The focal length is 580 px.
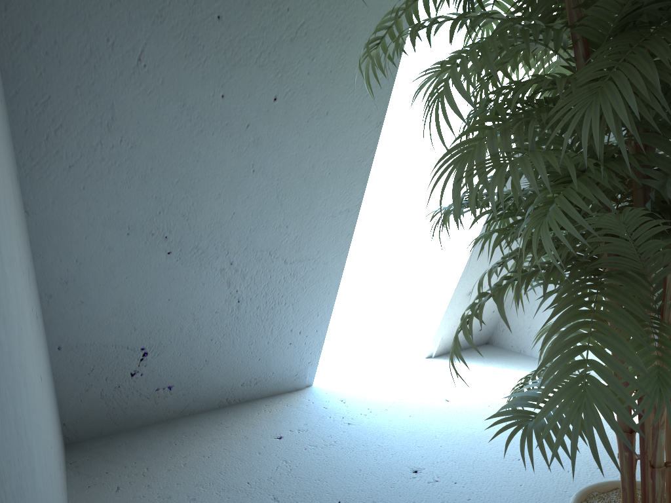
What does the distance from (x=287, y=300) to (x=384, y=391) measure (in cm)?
70

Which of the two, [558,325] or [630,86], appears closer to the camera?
[630,86]

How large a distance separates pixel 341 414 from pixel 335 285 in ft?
1.80

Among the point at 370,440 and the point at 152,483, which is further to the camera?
the point at 370,440

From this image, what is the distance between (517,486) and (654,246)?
3.61 ft

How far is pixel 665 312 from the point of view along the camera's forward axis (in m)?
1.00

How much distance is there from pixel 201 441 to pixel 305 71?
1486 mm

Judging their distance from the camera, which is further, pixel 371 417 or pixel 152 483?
pixel 371 417

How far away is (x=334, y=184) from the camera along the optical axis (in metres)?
2.07

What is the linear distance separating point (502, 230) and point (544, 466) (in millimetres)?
1071

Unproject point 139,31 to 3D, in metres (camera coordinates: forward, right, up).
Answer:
(1.47, -0.50, 0.56)

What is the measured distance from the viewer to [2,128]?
1.21 metres

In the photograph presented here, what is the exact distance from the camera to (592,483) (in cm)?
176

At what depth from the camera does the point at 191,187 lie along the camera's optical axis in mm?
1832

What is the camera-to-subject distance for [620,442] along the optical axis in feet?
3.62

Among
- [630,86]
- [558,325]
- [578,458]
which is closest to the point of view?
[630,86]

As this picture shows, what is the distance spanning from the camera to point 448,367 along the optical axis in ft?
9.73

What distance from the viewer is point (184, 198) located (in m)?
1.85

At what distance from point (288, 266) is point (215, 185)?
0.51 metres

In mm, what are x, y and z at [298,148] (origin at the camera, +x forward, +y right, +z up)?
(1903, -121, 338)

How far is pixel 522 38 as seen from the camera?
100cm

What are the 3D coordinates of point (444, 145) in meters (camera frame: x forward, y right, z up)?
(0.95, 0.18, 0.17)

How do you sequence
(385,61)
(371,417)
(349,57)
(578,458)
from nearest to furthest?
(385,61), (349,57), (578,458), (371,417)
